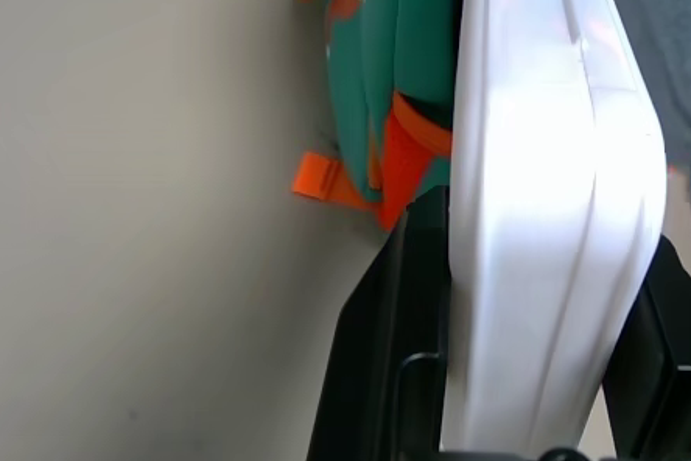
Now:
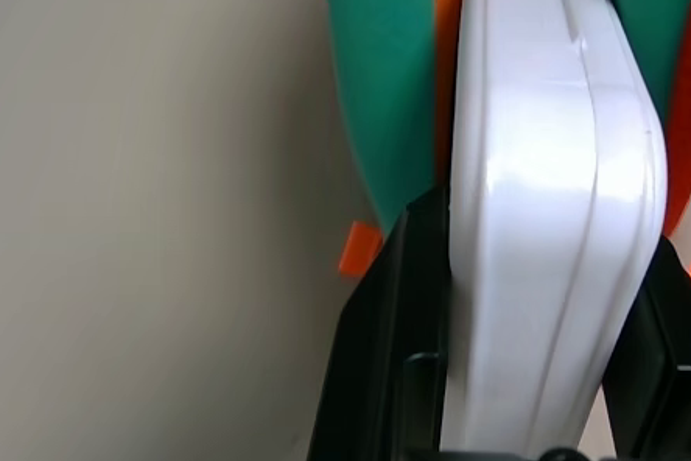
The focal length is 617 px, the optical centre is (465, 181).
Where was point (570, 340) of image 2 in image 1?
moved
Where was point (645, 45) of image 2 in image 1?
hidden
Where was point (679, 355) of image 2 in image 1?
on the gripper
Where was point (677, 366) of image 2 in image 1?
on the gripper
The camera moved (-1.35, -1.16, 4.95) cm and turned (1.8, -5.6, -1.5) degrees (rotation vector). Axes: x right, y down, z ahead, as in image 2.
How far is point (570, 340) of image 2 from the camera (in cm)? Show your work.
Match in image 1: it moved, so can't triangulate
Depth ≈ 9.2 cm
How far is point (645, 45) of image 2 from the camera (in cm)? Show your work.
Match in image 1: hidden, so can't triangulate
Depth ≈ 12.5 cm
